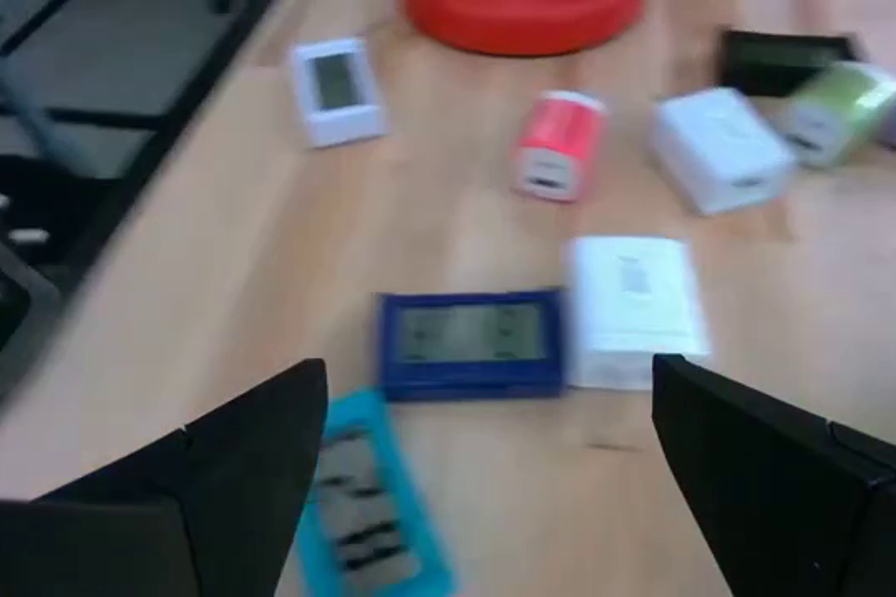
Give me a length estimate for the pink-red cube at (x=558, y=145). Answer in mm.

Approximately 44 millimetres.

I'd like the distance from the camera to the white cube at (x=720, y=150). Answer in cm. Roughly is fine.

Approximately 21 centimetres.

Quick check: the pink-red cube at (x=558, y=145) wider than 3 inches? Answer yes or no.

No

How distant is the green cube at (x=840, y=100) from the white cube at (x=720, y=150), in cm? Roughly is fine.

My estimate is 6 centimetres.

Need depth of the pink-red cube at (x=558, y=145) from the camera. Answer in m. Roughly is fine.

About 0.21 metres.

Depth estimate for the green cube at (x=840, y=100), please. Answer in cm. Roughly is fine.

21 centimetres.

